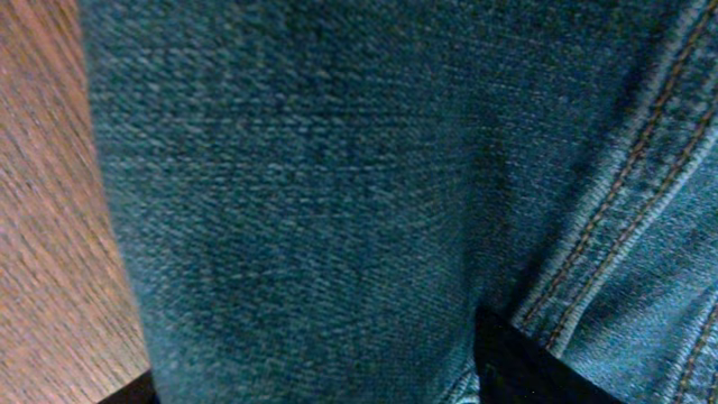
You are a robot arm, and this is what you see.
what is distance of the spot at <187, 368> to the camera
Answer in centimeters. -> 6.5
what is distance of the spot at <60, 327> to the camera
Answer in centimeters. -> 9.5
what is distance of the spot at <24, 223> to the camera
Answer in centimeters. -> 8.9
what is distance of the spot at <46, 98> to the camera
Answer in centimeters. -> 8.5
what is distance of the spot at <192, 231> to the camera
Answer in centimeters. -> 6.3
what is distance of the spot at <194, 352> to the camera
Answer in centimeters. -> 6.5
